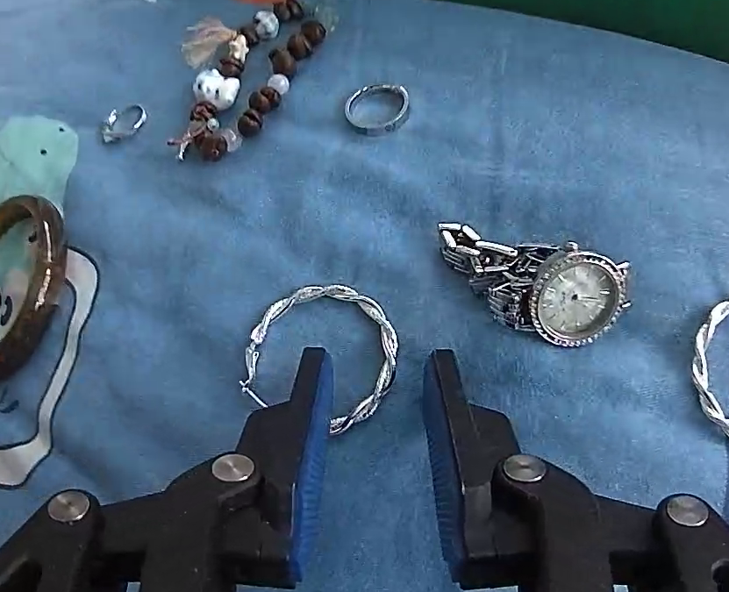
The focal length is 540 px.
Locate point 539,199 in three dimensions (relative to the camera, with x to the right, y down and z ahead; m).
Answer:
(0.046, -0.025, 0.136)

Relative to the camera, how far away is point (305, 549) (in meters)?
0.07

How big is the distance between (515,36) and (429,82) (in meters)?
0.04

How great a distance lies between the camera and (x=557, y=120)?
145mm

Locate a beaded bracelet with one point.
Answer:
[251, 89]

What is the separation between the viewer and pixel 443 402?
0.10 meters

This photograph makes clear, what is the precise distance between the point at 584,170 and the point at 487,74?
1.89 inches

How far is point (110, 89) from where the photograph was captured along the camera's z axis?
20.7 cm

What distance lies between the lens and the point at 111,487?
134 millimetres

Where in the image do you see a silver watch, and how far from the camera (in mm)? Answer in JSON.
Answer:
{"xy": [550, 287], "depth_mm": 121}

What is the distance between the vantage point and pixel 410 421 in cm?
12.2

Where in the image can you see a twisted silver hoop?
[387, 345]

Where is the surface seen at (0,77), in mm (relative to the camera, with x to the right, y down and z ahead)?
(-218, -120, 247)

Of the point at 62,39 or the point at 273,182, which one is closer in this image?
the point at 273,182

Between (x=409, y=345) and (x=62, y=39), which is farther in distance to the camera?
(x=62, y=39)

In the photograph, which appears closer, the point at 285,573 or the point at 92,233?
the point at 285,573

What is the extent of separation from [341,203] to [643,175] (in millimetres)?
86

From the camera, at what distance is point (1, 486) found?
14.3 centimetres

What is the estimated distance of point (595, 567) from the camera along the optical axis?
5.7 cm

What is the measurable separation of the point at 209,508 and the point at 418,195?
0.10m
